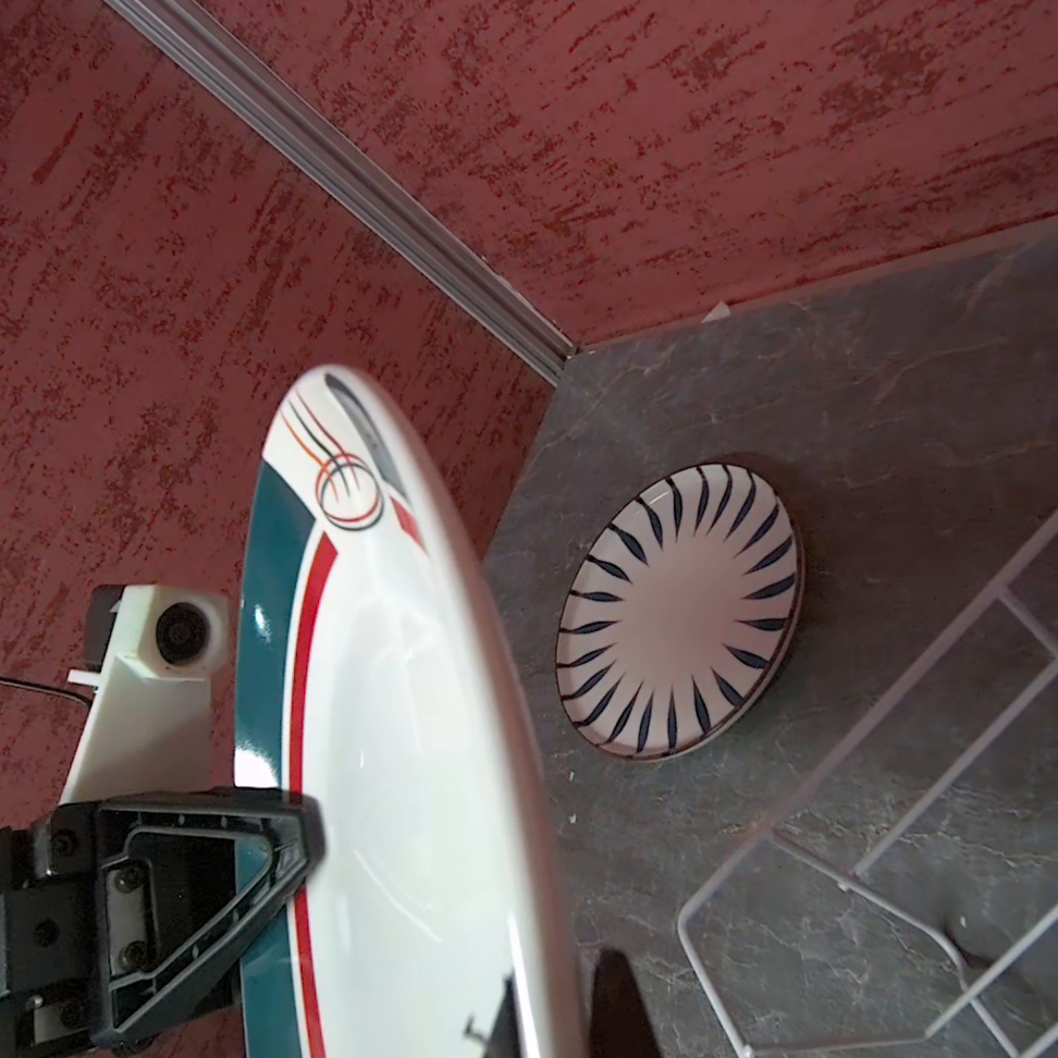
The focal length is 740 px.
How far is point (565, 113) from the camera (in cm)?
52.0
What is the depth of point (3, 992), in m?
0.21
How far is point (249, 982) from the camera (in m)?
0.21
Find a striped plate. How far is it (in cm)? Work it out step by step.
Pixel: (676, 626)
Opposite edges: (611, 753), (751, 472)
Size in pixels = √((751 - 611)² + (753 - 472)²) = 314 px
Physical size ≈ 19.8 cm
Depth = focal length × physical size / size in pixels = 740 × 19.8 / 314 = 46.7 cm
